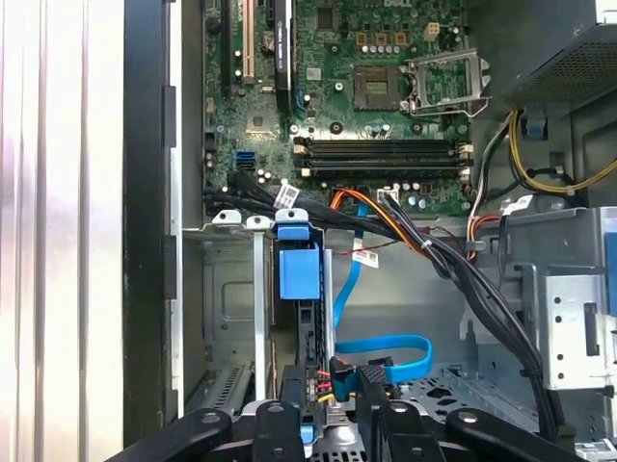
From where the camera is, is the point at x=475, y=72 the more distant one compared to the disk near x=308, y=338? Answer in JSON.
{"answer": true}
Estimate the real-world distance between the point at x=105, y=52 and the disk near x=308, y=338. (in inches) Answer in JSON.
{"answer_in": 13.5}
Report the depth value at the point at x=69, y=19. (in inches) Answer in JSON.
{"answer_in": 14.3}
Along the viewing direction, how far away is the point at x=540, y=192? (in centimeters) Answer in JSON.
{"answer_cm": 31.6}
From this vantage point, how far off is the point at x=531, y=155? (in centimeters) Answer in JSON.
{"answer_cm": 36.8}
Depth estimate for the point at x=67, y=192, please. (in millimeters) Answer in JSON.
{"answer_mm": 354}
